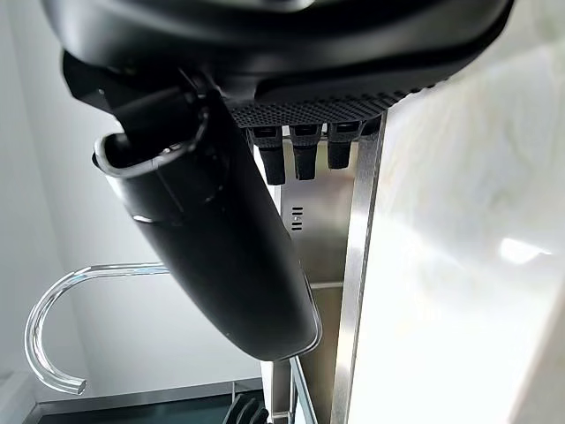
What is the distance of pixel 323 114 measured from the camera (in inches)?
2.87

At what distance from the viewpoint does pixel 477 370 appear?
8.7cm

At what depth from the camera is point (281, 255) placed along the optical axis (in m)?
0.066

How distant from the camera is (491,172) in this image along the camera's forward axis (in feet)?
0.281

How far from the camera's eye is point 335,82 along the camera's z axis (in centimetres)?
5.3

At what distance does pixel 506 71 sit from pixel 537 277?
0.201ft

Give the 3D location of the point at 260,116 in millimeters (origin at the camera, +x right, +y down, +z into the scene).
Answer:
(-6, -29, 74)

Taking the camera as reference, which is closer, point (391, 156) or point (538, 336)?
point (538, 336)

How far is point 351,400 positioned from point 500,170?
0.599 feet

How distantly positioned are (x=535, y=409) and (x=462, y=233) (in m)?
0.056

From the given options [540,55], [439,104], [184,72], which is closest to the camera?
[184,72]

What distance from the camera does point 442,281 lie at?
10.4 cm

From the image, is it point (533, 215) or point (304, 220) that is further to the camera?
point (304, 220)

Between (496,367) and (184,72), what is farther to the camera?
(496,367)

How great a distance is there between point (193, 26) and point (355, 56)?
0.027m

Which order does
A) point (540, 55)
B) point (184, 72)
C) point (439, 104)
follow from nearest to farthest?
point (184, 72)
point (540, 55)
point (439, 104)

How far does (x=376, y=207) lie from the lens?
0.155 m

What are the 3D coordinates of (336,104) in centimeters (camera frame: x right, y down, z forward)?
(1.3, -2.9, 6.6)

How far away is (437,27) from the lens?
45mm

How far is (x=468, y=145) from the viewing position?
9.4 cm

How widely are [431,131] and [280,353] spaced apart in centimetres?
10.5

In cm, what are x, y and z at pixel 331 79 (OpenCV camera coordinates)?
(0.9, -2.7, 5.2)
